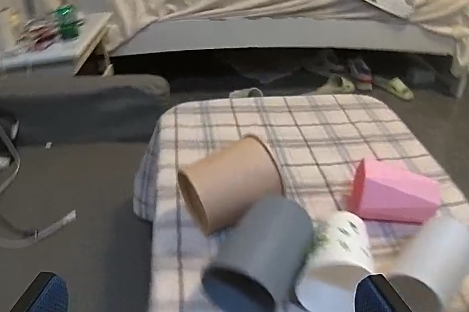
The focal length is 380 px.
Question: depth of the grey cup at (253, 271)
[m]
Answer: 0.28

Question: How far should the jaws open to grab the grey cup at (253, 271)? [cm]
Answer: 7

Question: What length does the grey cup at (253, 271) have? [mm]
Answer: 115

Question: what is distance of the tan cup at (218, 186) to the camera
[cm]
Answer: 36

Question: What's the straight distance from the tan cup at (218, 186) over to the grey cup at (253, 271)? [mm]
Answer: 105

